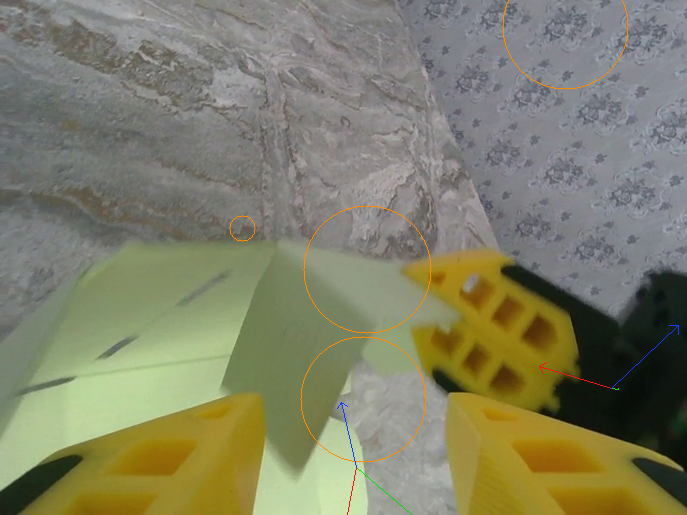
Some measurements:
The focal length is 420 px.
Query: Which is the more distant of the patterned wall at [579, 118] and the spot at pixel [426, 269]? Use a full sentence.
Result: Seen from the camera, of the patterned wall at [579, 118] and the spot at pixel [426, 269] the further one is the patterned wall at [579, 118].
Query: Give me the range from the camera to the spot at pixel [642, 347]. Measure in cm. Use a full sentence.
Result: From where the picture was taken, the spot at pixel [642, 347] is about 13 cm away.
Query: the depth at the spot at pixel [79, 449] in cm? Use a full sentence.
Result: The range from the camera to the spot at pixel [79, 449] is 7 cm.
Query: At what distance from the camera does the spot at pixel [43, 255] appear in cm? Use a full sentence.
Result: From the viewpoint of this photo, the spot at pixel [43, 255] is 19 cm away.
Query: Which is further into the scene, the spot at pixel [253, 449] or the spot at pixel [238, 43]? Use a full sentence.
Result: Between the spot at pixel [238, 43] and the spot at pixel [253, 449], the one that lies farther from the camera is the spot at pixel [238, 43].
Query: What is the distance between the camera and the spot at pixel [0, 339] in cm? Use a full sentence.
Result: The photo places the spot at pixel [0, 339] at a depth of 17 cm.
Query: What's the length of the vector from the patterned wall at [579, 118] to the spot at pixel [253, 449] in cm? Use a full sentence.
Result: Measured in 3D, the distance from the patterned wall at [579, 118] to the spot at pixel [253, 449] is 61 cm.
